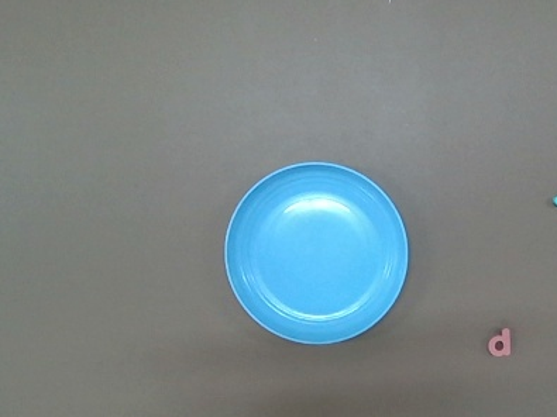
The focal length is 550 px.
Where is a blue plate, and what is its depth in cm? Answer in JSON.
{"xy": [316, 248], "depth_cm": 60.8}
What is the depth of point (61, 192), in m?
0.603
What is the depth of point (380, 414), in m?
0.640
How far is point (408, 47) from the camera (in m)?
0.583
